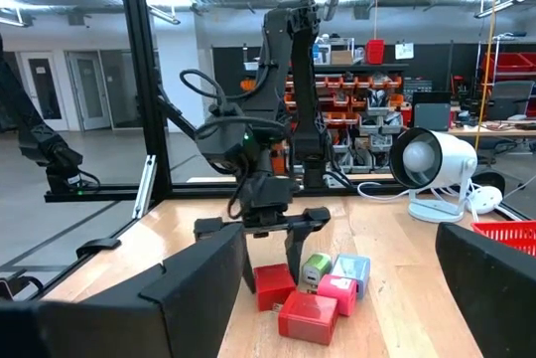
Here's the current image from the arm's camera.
Q1. Without moving the gripper, would the red plug block @ (275,286) need to be moved left to get in line with it?
A1. no

Q2. Is the small red blocky plug adapter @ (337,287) more than 15 inches from the gripper's fingertips in a straight line?
A2. no

